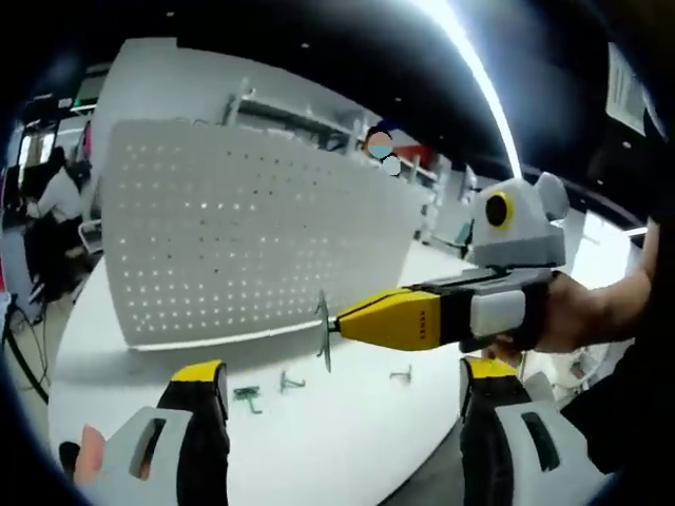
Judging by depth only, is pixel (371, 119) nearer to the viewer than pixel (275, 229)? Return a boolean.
false
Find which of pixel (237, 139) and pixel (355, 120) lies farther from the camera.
pixel (355, 120)
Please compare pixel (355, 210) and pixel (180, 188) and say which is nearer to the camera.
pixel (180, 188)
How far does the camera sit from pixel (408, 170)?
3511 millimetres
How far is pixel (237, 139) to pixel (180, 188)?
104 millimetres
